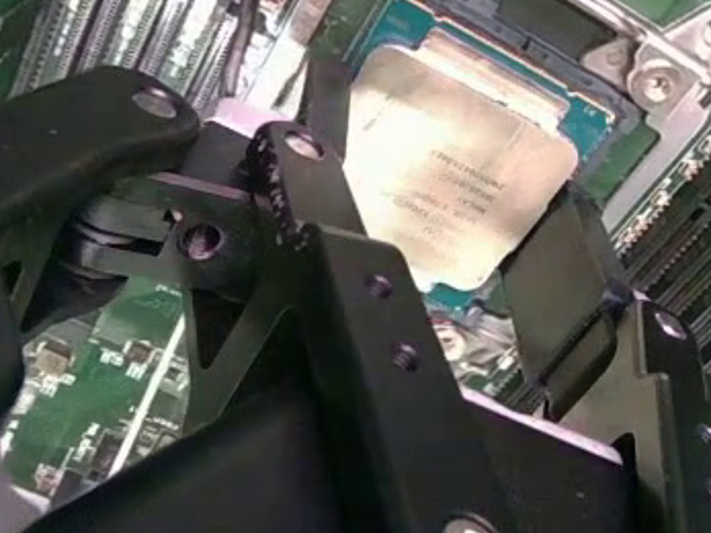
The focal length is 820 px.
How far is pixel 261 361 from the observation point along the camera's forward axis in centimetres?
9.8

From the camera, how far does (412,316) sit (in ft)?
0.29

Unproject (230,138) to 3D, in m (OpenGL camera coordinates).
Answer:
(-0.019, 0.019, -0.122)

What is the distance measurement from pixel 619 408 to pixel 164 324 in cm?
11.2

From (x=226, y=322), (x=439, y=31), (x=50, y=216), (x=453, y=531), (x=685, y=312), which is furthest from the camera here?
(x=685, y=312)

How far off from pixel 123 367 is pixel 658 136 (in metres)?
0.13

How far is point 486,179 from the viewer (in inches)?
5.88

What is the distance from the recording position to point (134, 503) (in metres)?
0.07

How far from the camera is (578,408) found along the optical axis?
0.396 ft

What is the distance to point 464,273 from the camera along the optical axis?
0.534 ft

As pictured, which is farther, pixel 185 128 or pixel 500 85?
pixel 500 85

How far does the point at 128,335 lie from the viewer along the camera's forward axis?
7.50 inches

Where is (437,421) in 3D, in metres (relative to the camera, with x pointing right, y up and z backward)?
(0.008, -0.014, -0.076)

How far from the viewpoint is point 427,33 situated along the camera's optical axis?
0.450 ft

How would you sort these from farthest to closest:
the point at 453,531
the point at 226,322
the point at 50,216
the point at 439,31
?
the point at 439,31 → the point at 226,322 → the point at 50,216 → the point at 453,531

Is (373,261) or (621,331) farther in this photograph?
(621,331)

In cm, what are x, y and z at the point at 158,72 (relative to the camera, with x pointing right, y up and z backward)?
(-3.6, 3.6, -15.0)

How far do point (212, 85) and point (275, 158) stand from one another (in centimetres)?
4.7

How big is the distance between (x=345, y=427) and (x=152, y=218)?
0.04 m

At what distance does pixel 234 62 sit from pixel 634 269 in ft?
0.30

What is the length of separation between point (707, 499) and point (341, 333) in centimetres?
4.3

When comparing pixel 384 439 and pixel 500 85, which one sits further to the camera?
pixel 500 85

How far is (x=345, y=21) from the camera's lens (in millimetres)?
141
